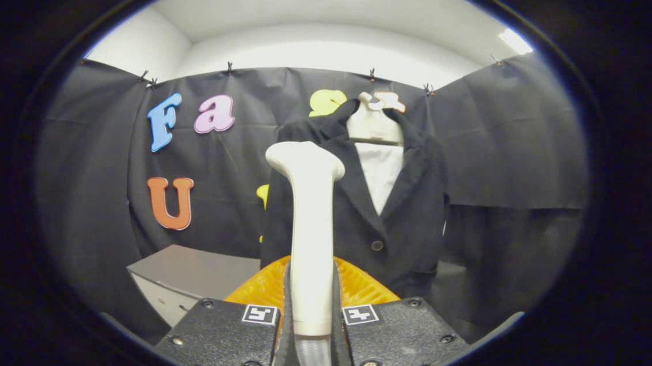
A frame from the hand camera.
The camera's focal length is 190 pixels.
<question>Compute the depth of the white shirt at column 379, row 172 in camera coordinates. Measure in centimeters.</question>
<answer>~36 cm</answer>
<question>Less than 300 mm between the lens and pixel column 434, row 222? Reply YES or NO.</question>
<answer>NO</answer>
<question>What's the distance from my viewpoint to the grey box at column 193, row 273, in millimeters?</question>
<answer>~376 mm</answer>
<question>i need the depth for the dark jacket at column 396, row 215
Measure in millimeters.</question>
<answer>~341 mm</answer>
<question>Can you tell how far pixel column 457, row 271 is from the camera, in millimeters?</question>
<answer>~699 mm</answer>
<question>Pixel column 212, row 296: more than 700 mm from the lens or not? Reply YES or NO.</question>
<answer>NO</answer>
